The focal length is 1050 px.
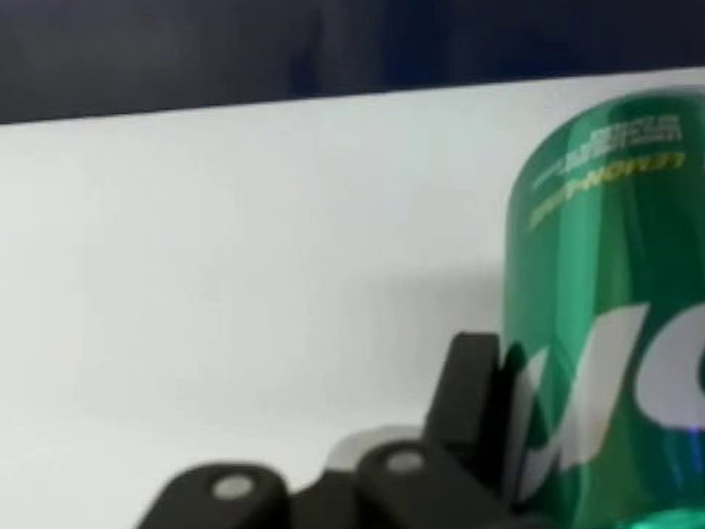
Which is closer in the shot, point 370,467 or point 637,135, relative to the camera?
point 370,467

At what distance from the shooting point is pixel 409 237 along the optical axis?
20.5 cm

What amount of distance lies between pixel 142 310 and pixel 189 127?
0.136 ft

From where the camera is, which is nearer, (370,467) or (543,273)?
(370,467)

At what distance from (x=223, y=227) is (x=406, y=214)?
36mm

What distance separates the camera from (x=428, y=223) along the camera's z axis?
0.667 ft

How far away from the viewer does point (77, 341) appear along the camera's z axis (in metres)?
0.225

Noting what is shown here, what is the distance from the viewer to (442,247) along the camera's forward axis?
0.205 metres

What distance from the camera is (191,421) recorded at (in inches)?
9.11

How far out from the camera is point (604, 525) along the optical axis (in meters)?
0.117

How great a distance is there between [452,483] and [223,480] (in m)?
0.026

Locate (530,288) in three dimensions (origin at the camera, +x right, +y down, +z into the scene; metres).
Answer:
(0.027, 0.004, 0.159)

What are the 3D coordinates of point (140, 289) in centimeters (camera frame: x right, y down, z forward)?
(-4.2, 0.5, 21.8)

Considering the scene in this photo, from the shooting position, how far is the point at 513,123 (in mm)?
194

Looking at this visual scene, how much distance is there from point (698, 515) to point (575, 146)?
76mm

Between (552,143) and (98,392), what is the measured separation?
0.367 ft

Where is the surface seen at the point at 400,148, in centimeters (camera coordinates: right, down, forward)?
(0.9, -2.2, 19.8)

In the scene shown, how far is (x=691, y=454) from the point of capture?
119 mm

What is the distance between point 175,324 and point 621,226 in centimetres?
10.3

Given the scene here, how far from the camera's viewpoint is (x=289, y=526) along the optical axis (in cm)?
11.8
